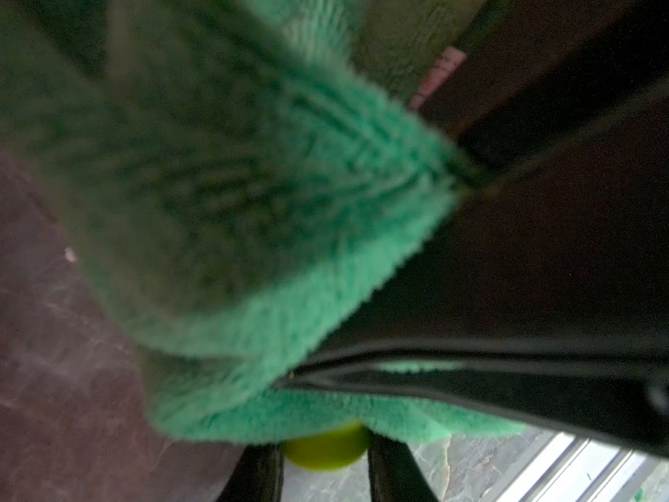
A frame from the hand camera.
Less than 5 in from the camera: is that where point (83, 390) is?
Yes
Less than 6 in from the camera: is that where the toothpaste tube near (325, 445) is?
Yes
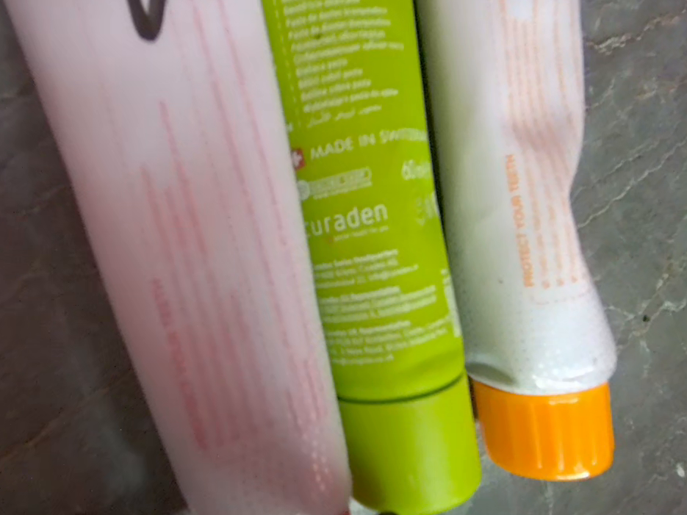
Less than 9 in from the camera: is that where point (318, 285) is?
Yes
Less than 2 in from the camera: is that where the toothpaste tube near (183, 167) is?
No
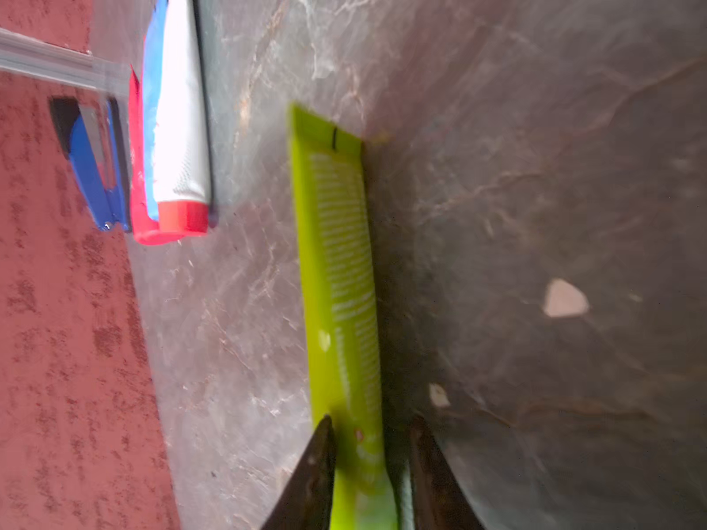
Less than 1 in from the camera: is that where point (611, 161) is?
No
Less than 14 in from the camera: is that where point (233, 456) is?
Yes
